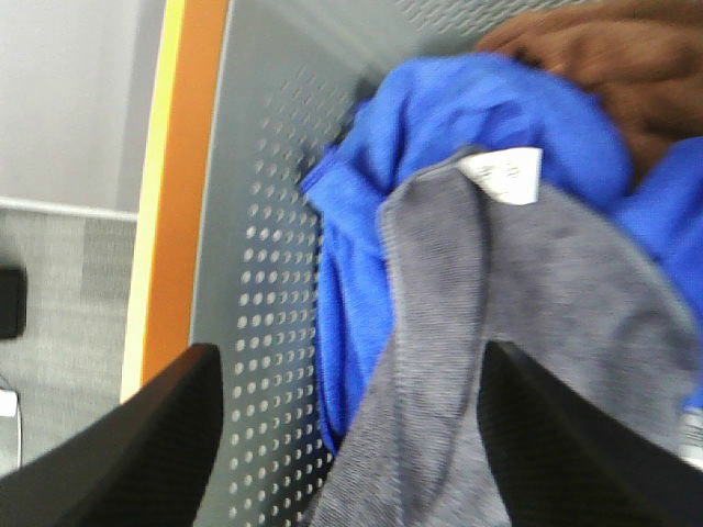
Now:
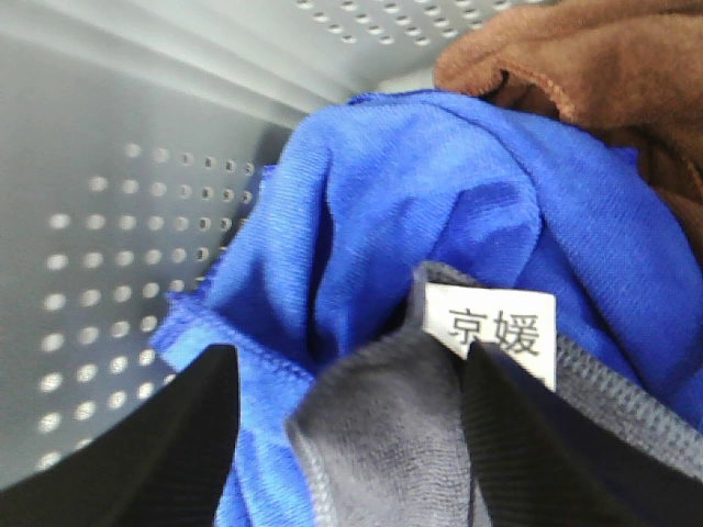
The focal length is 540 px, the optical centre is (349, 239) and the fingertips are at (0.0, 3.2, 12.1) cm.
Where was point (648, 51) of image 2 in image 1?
[604, 40]
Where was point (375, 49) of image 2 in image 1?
[434, 36]
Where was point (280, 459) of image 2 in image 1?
[370, 263]
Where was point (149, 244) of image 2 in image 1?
[303, 129]
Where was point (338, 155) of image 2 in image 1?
[416, 87]
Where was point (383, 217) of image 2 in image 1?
[442, 122]
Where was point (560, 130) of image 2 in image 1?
[551, 78]
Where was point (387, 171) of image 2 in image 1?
[445, 96]
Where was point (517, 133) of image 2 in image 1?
[525, 77]
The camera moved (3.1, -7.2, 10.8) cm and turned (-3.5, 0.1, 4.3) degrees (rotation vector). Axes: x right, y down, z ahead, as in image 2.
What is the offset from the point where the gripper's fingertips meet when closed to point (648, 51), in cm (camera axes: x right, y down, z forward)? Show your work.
Match in image 1: (604, 40)
Lens distortion: small
With the camera's turn undone = (604, 40) rotated by (3.5, -0.1, -4.3) degrees = (592, -17)
Shift in y = -17 - 51 = -68 px
Pixels from centre = -17 - 239 = -256 px
Depth = (focal length · move down - pixels from centre · move ahead) / shift = (540 · (-7.2) - (-256) · 10.8) / (-68) = (-3888 - (-2764.8)) / (-68) = -1123.2 / (-68) = 16.5 cm
Right of the camera = (x - centre x) · depth / focal length = (648 - 349) · 16.5 / 540 = 9.1 cm
Down from the camera = (y - centre y) · depth / focal length = (51 - 239) · 16.5 / 540 = -5.7 cm
Offset = (right, down, depth) - fingertips = (9.1, -5.7, 16.5) - (0.0, 3.2, 12.1) = (9.1, -8.9, 4.4) cm
Between the fingers? no
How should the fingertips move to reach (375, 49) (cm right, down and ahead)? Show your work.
Match in image 1: (434, 36)
Lens distortion: small
With the camera's turn undone = (434, 36) rotated by (3.5, -0.1, -4.3) degrees = (418, -8)
Shift in y = -8 - 49 = -57 px
Pixels from centre = -8 - 239 = -247 px
Depth = (focal length · move down - pixels from centre · move ahead) / shift = (540 · (-7.2) - (-247) · 10.8) / (-57) = (-3888 - (-2667.6)) / (-57) = -1220.4 / (-57) = 21.4 cm
Right of the camera = (x - centre x) · depth / focal length = (375 - 349) · 21.4 / 540 = 1.0 cm
Down from the camera = (y - centre y) · depth / focal length = (49 - 239) · 21.4 / 540 = -7.5 cm
Offset = (right, down, depth) - fingertips = (1.0, -7.5, 21.4) - (0.0, 3.2, 12.1) = (1.0, -10.7, 9.3) cm
Between the fingers? no
